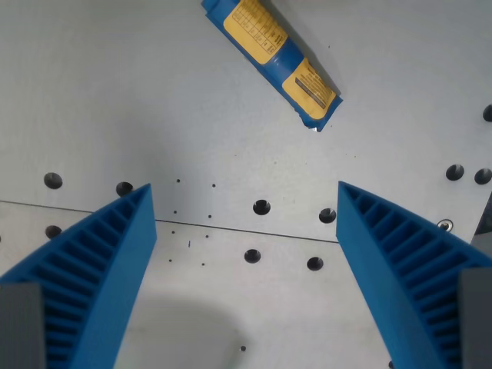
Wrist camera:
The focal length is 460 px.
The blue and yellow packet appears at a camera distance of 379 mm.
